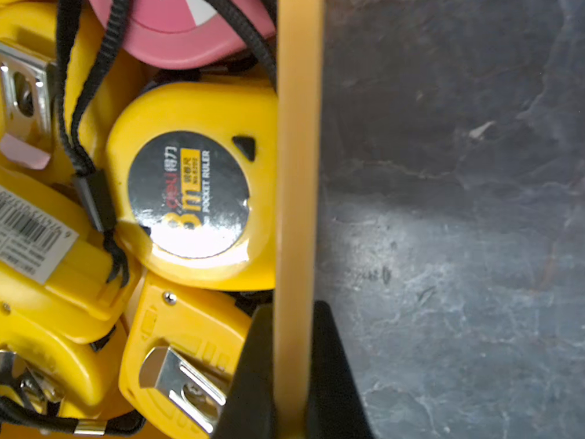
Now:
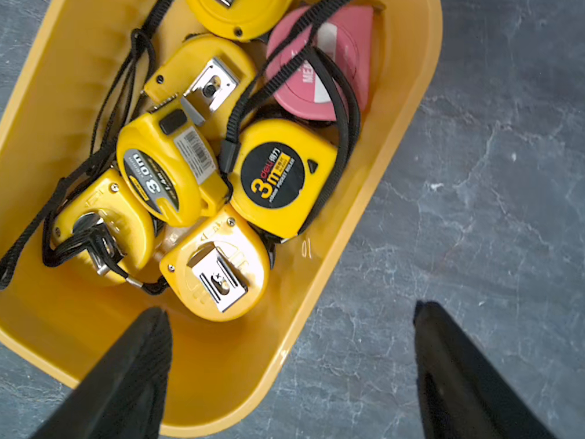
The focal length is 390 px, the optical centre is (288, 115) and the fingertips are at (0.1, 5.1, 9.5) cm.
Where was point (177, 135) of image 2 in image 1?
out of view
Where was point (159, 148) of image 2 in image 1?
out of view
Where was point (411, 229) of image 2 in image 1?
[463, 226]
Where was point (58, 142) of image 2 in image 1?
out of view
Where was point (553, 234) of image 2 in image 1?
out of view
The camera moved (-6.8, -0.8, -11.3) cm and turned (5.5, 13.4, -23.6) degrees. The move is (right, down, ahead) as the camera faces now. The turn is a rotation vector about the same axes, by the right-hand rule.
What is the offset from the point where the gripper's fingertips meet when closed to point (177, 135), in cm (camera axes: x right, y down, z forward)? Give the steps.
Same point in image 1: out of view, so can't triangulate
Estimated depth ≈ 19.1 cm
Right of the camera = (x − centre x) × depth / focal length = (177 − 288) × 19.1 / 390 = -5.4 cm
Down from the camera = (y − centre y) × depth / focal length = (135 − 115) × 19.1 / 390 = 1.0 cm
From the fingertips = (right, down, depth) − fingertips = (-5.4, 1.0, 19.1) − (0.1, 5.1, 9.5) = (-5.5, -4.1, 9.6) cm
Is that point where the fingertips would close? no
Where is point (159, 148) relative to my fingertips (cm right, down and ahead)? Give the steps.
Same point in image 1: out of view, so can't triangulate
Estimated depth ≈ 18.9 cm
Right of the camera = (x − centre x) × depth / focal length = (159 − 288) × 18.9 / 390 = -6.3 cm
Down from the camera = (y − centre y) × depth / focal length = (148 − 115) × 18.9 / 390 = 1.6 cm
From the fingertips = (right, down, depth) − fingertips = (-6.3, 1.6, 18.9) − (0.1, 5.1, 9.5) = (-6.4, -3.5, 9.4) cm
Is that point where the fingertips would close? no
